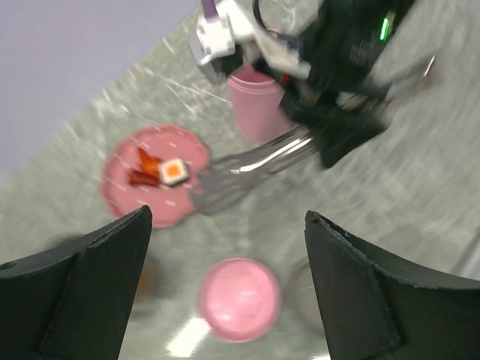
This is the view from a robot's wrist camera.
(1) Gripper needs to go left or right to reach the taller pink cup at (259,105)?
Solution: From what I can see, right.
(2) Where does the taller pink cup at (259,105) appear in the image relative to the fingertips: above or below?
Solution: The taller pink cup at (259,105) appears above the fingertips in the image.
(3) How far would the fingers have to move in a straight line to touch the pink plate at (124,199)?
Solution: Around 16.2 inches, I'd say.
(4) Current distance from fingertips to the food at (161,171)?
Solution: Close to 14.7 inches.
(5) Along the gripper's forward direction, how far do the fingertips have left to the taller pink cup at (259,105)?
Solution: 11.1 inches in the pointing direction.
